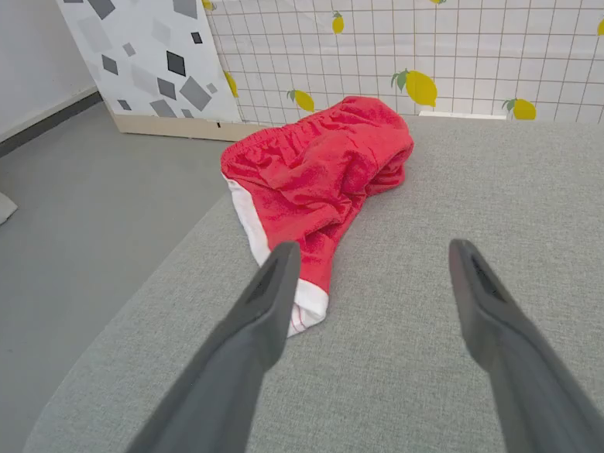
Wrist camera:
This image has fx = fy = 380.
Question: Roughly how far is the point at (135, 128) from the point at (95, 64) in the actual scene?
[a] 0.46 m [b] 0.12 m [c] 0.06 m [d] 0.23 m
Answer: d

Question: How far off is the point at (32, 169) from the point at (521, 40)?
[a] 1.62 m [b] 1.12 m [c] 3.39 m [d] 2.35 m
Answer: a

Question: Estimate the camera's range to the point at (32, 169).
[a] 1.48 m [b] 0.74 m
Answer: a

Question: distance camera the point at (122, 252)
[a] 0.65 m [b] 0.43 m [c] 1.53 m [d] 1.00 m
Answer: d

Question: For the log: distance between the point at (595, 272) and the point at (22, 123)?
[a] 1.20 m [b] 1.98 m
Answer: b

